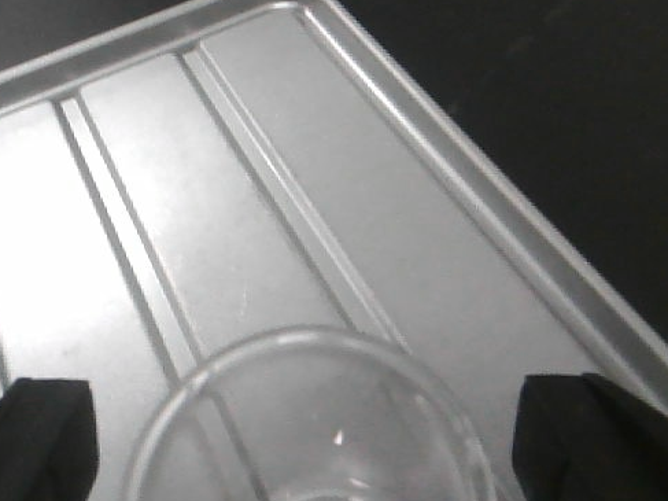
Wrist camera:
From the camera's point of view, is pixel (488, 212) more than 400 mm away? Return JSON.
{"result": false}
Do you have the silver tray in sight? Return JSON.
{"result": true}
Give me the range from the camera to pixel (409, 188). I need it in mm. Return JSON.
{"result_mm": 197}
